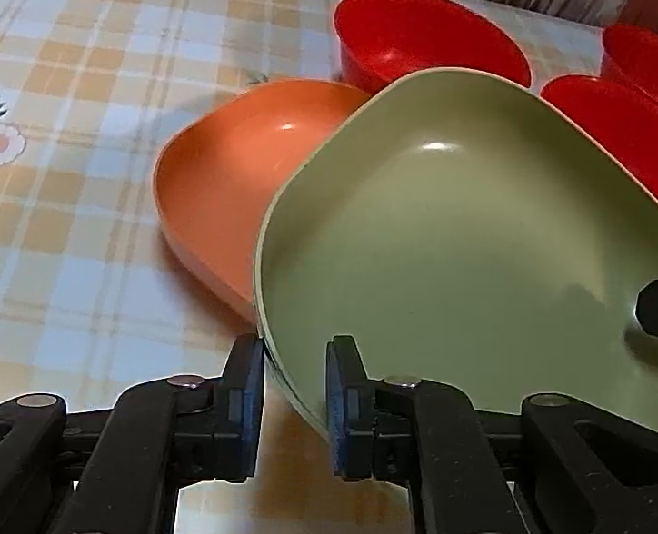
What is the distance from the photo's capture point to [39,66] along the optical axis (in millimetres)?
355

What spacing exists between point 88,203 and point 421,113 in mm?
168

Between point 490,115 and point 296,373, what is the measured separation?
0.119m

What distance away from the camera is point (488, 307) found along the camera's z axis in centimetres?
21.3

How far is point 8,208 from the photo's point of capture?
29.2 cm

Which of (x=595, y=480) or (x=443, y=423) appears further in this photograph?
(x=443, y=423)

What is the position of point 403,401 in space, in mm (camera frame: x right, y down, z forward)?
(12, 22, 107)

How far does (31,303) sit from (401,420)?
0.209 m

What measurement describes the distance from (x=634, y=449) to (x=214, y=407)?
6.4 cm

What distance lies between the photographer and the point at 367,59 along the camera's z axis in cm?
40.2

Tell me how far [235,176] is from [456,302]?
15.5 centimetres

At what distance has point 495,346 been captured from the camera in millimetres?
207

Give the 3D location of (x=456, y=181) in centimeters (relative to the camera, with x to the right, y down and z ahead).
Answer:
(4.4, -2.9, 22.9)

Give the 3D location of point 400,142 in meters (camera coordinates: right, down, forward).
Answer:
(0.024, -0.041, 0.223)

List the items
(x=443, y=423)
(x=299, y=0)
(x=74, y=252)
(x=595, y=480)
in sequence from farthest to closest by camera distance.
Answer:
(x=299, y=0) → (x=74, y=252) → (x=443, y=423) → (x=595, y=480)

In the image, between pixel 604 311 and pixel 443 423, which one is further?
pixel 604 311

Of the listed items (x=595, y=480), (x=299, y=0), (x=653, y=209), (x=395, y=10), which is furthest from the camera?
(x=299, y=0)

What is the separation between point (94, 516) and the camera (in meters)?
0.067

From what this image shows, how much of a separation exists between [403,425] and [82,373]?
7.29 inches

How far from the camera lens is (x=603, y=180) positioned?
0.230 m

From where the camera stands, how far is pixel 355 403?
0.111m

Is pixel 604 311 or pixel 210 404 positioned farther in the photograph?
pixel 604 311

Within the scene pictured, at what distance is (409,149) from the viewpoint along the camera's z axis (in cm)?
22.6
